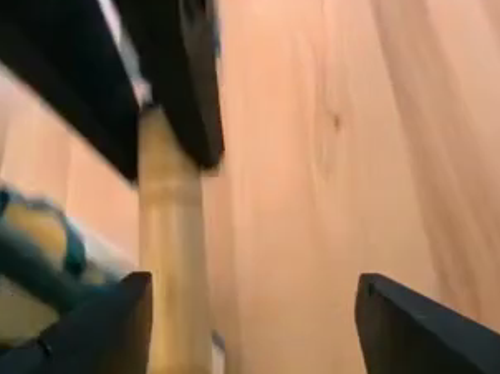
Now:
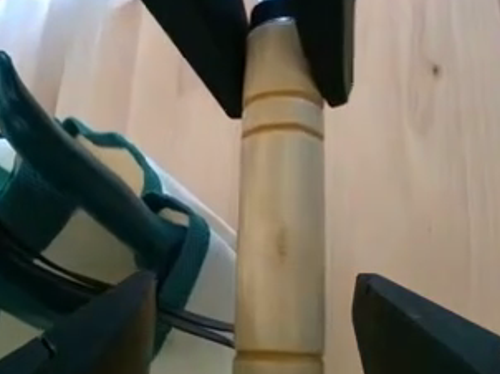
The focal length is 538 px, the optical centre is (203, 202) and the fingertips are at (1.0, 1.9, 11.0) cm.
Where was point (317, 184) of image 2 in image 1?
[197, 244]
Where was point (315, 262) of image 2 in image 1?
[202, 306]
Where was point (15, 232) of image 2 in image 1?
out of view
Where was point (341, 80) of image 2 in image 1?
[210, 155]
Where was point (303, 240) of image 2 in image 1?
[188, 289]
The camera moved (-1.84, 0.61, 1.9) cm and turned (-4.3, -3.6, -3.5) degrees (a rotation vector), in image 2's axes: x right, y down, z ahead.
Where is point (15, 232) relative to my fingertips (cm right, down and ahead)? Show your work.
Match in image 1: out of view, so can't triangulate
Depth ≈ 13.9 cm
Right of the camera = (x - centre x) · depth / focal length = (15 - 203) · 13.9 / 538 = -4.9 cm
Down from the camera = (y - centre y) · depth / focal length = (232 - 202) · 13.9 / 538 = 0.8 cm
Offset = (right, down, depth) - fingertips = (-4.9, 0.8, 13.9) - (1.0, 1.9, 11.0) = (-5.9, -1.1, 2.9) cm
Would the fingertips close on that exact spot? no
